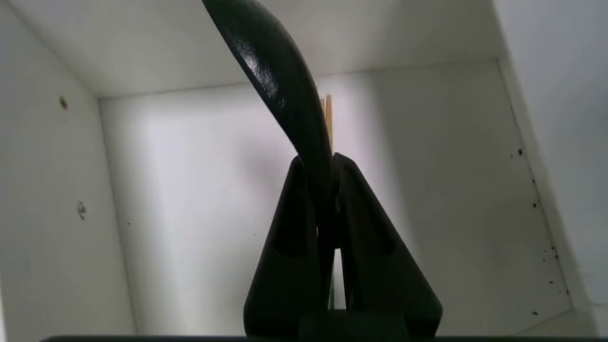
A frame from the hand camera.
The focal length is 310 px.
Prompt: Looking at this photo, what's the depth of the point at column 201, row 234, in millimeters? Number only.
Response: 243

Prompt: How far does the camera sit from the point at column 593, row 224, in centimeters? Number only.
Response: 27.3

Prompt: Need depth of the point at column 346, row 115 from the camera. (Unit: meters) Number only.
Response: 0.285

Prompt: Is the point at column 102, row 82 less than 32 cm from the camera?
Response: yes

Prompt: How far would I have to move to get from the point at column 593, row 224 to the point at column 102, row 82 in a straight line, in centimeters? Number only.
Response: 42.0

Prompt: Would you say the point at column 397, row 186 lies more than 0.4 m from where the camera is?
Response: no

